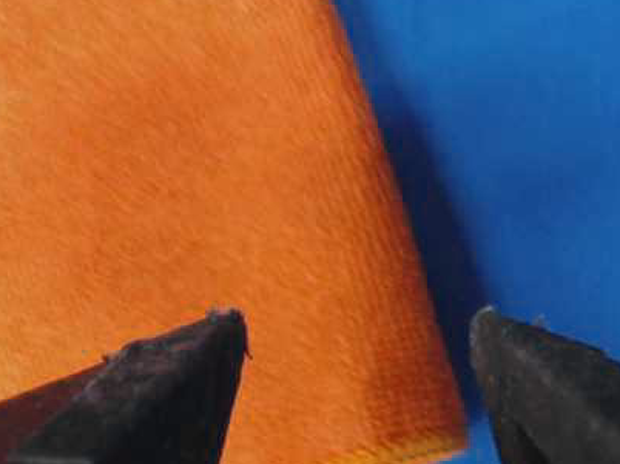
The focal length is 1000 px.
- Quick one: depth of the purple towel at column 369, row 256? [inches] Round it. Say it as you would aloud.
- No purple towel visible
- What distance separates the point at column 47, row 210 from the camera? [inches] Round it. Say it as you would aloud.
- Ten inches
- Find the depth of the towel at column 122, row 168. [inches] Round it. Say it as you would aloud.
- Ten inches
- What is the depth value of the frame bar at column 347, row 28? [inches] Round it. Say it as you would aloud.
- Not in view
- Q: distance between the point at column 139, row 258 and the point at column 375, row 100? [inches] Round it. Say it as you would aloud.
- Three inches
